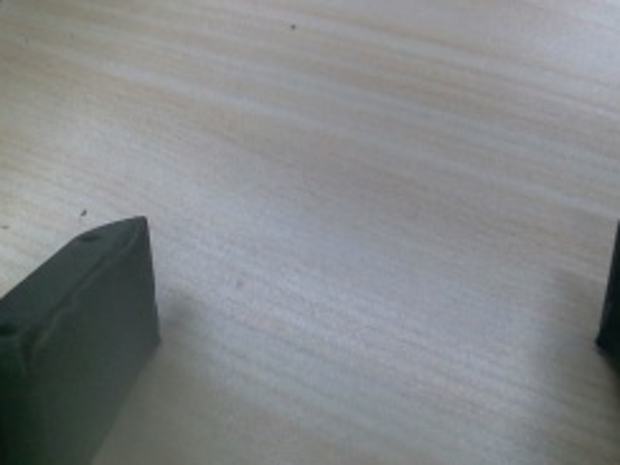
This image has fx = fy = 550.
Operator: Can you tell how far the spot at (x=130, y=39) is from the camera?
(A) 9.5 cm
(B) 13.9 cm
Robot: B
Operator: Pick the nearer of the spot at (x=532, y=181) and the spot at (x=445, y=16).
(A) the spot at (x=532, y=181)
(B) the spot at (x=445, y=16)
Robot: A
Operator: Which is farther from the spot the photo was taken from, the spot at (x=313, y=275) or the spot at (x=64, y=250)?
(A) the spot at (x=64, y=250)
(B) the spot at (x=313, y=275)
Robot: B
Operator: Of the spot at (x=578, y=52) and the spot at (x=486, y=369), which lies nearer to the camera?
(A) the spot at (x=486, y=369)
(B) the spot at (x=578, y=52)
Robot: A
Operator: What distance separates the spot at (x=130, y=39) from the spot at (x=313, y=275)?
(A) 7.9 cm
(B) 4.3 cm
(C) 27.3 cm
(D) 14.7 cm
Robot: A
Operator: Give me the direct distance from the spot at (x=578, y=52) to the spot at (x=445, y=16).
(A) 5.7 cm
(B) 3.4 cm
Robot: B
